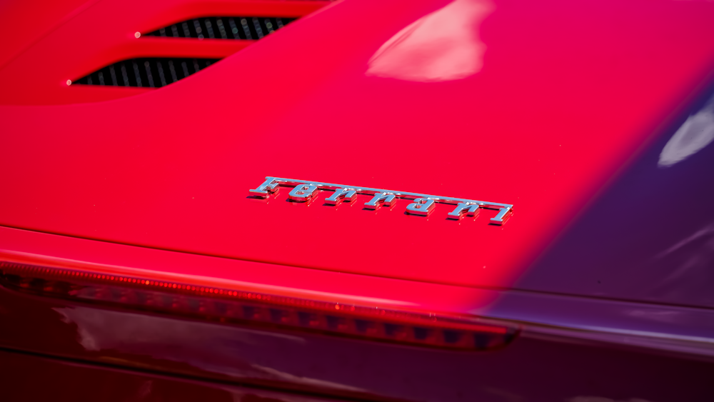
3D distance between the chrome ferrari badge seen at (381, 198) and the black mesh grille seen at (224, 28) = 0.243 m
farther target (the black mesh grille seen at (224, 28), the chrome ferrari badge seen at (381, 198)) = the black mesh grille
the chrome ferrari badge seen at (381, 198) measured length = 0.163 m
